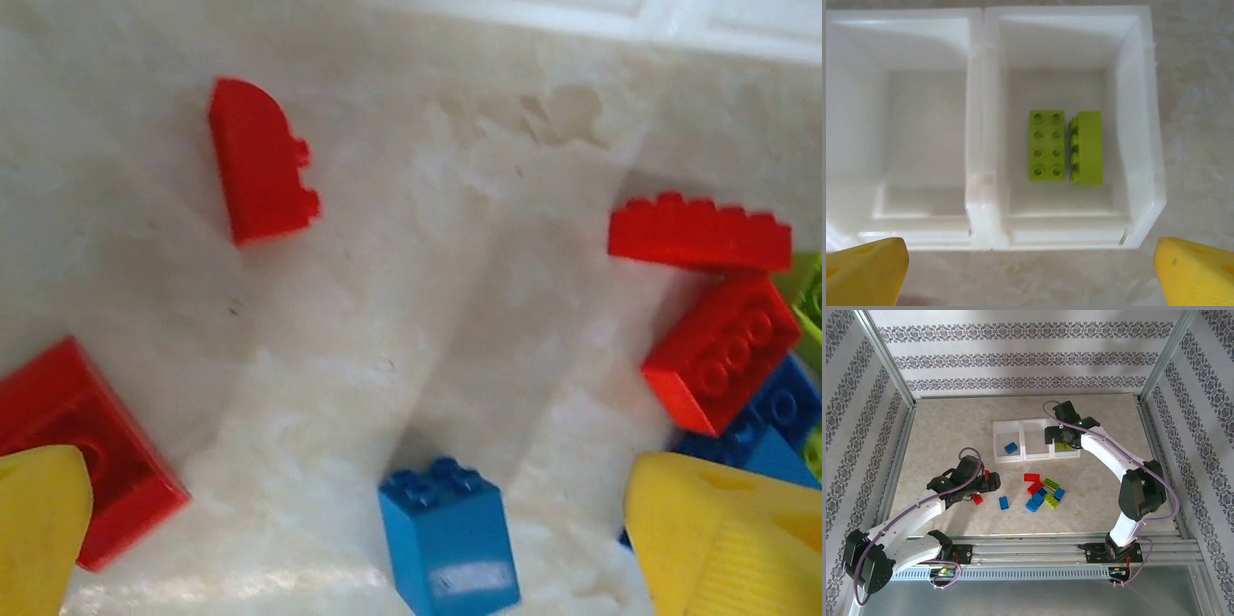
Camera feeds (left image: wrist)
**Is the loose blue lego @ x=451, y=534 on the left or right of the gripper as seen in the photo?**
right

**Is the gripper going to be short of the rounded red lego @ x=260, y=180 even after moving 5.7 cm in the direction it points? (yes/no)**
yes

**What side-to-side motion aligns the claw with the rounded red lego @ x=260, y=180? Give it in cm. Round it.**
left by 3

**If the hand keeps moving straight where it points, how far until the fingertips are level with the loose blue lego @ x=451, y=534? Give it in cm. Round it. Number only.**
6

